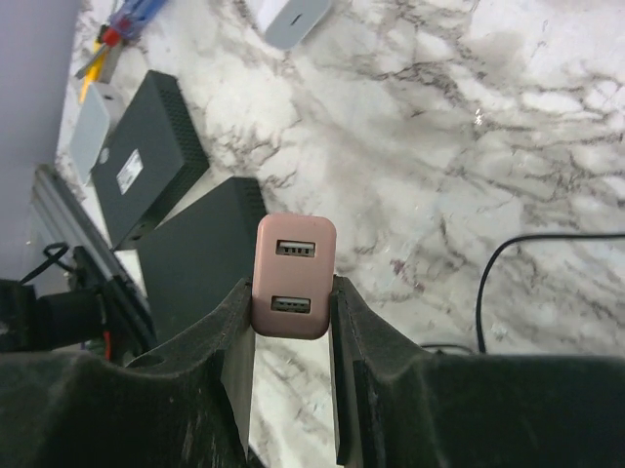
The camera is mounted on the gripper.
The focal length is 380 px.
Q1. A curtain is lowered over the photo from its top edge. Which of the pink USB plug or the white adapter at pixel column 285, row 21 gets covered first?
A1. The white adapter

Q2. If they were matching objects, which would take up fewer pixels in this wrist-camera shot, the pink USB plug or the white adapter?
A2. The white adapter

